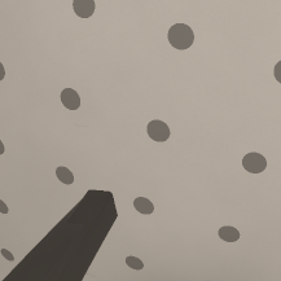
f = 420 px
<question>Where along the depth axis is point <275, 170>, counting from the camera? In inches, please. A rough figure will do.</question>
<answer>approximately 5 inches</answer>
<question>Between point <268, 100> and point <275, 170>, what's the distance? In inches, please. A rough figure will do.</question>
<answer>approximately 1 inch</answer>
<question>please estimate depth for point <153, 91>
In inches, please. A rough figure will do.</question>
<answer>approximately 5 inches</answer>
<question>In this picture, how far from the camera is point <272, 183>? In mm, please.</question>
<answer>approximately 139 millimetres</answer>
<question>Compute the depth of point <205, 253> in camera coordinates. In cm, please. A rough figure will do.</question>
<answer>approximately 17 centimetres</answer>
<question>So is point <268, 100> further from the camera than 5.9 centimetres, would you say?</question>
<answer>yep</answer>
